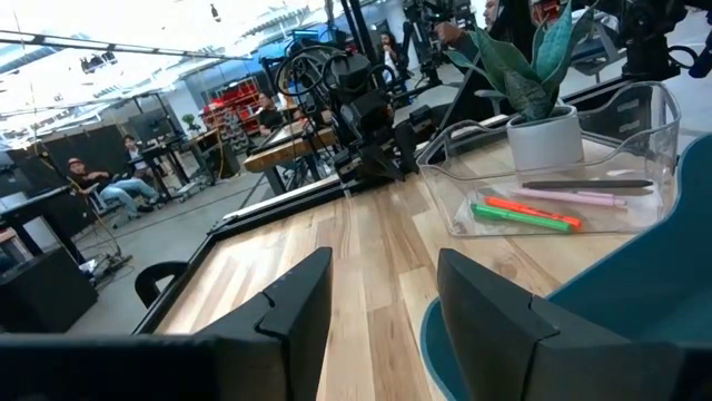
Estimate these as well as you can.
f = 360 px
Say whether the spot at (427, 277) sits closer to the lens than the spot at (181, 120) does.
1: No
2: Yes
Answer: 2
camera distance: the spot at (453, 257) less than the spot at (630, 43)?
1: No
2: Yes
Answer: 2
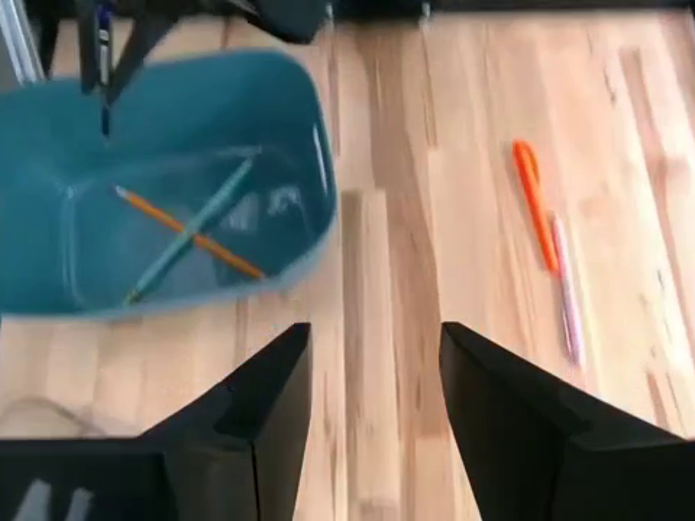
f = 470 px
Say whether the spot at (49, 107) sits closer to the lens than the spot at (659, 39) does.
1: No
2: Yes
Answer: 2
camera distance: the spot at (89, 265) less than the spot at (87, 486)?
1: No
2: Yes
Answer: 1
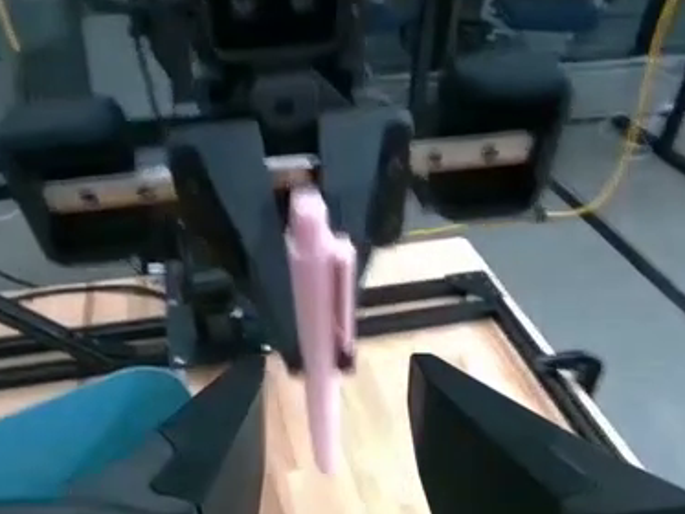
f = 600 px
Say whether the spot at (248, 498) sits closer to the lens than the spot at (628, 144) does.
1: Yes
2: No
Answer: 1
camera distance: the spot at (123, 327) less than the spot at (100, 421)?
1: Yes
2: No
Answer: 2
